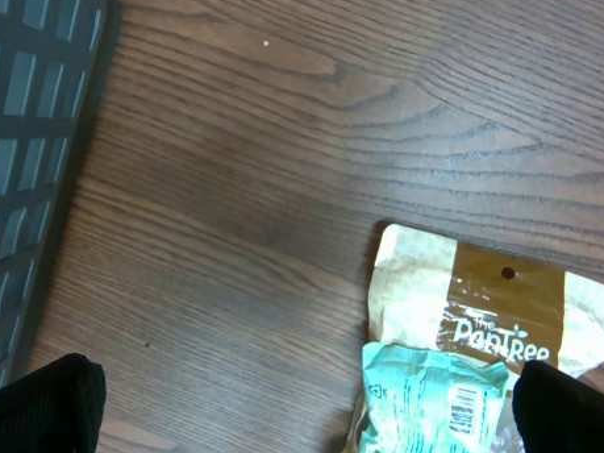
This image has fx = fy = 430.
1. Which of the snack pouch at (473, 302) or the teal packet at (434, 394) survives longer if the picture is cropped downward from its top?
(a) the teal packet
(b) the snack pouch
(a)
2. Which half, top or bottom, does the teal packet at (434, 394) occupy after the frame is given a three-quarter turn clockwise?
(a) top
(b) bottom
(a)
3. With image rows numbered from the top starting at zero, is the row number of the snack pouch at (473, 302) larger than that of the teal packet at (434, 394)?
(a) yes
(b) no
(b)
